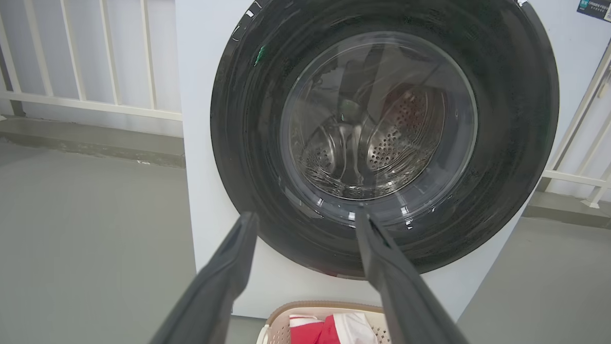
Q1. depth from camera for pixel (587,160)
In centimetres, please. Tell me briefly.
A1. 89.8 centimeters from the camera.

Q2. Is it the case that pixel (274,71) lies farther from the camera than pixel (132,288)? Return a boolean.
A2. false

Q3. Need depth of pixel (135,191) from the camera. In centimetres, please. Tell me briefly.
A3. Pixel (135,191) sits about 84.9 centimeters away.

Q4. Out of pixel (57,294) and pixel (483,211), which one is the farther away? Tell me briefly.
A4. Pixel (57,294), it's more distant.

